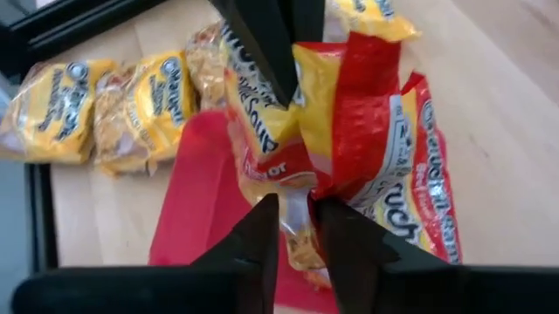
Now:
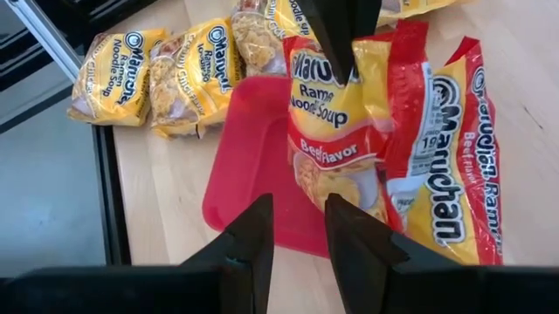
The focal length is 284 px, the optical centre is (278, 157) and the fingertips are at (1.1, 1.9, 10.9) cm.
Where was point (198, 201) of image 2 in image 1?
[147, 244]
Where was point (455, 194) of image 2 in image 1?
[414, 232]
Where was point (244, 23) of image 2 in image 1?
[199, 56]
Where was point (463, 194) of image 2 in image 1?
[421, 231]
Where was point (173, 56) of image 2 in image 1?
[122, 88]
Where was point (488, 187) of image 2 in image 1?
[444, 222]
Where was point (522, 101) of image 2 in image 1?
[469, 130]
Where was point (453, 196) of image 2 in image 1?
[413, 234]
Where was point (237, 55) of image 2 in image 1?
[191, 87]
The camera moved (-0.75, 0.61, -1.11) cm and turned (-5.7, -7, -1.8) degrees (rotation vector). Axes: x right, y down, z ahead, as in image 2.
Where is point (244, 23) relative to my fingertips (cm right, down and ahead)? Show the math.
Same point in image 1: (199, 56)
Lens distortion: small
Without the rotation = (199, 56) rotated by (5.7, 7, 1.8) degrees = (237, 24)
Shift in x = 237 - 244 = -7 px, too small to triangulate
Estimated depth ≈ 28.7 cm
Right of the camera = (x - centre x) · depth / focal length = (244 - 278) · 28.7 / 284 = -3.4 cm
Down from the camera = (y - centre y) · depth / focal length = (23 - 157) · 28.7 / 284 = -13.5 cm
Offset = (right, down, depth) - fingertips = (-3.4, -13.5, 28.7) - (1.1, 1.9, 10.9) = (-4.5, -15.4, 17.8) cm
If I closed now, would that point be between the fingertips? no
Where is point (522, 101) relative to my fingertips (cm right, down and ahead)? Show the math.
Same point in image 1: (469, 130)
Lens distortion: small
Without the rotation = (469, 130) rotated by (5.7, 7, 1.8) degrees = (529, 104)
Shift in x = 529 - 522 = 7 px, too small to triangulate
Estimated depth ≈ 22.9 cm
Right of the camera ≈ 19.9 cm
Down from the camera ≈ -4.6 cm
Offset = (right, down, depth) - fingertips = (19.9, -4.6, 22.9) - (1.1, 1.9, 10.9) = (18.8, -6.5, 12.0) cm
If I closed now, would that point be between the fingertips? no
